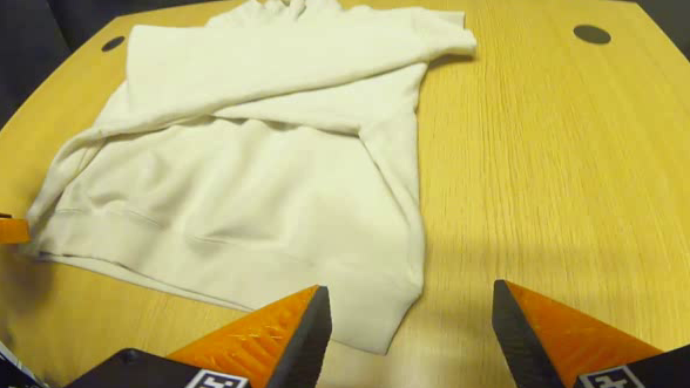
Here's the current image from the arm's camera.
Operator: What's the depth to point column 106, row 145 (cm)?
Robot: Close to 39.1 centimeters.
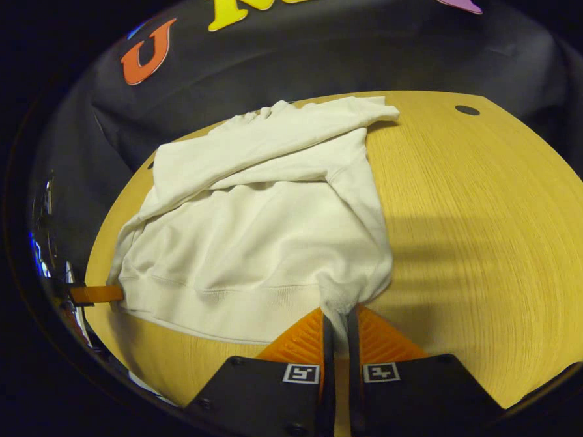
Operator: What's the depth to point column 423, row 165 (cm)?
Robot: Close to 20.9 centimeters.
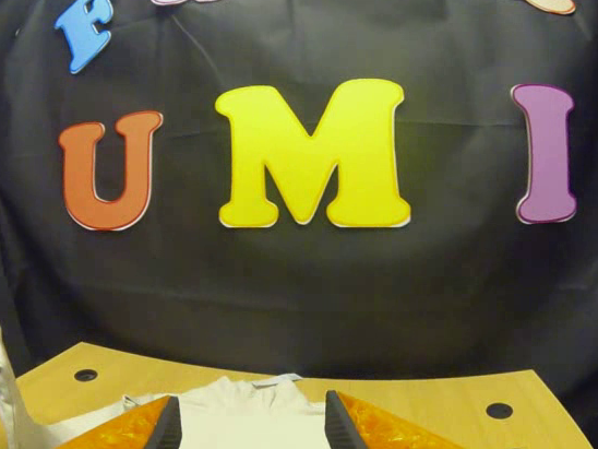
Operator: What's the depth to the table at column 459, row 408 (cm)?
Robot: Close to 53.3 centimeters.
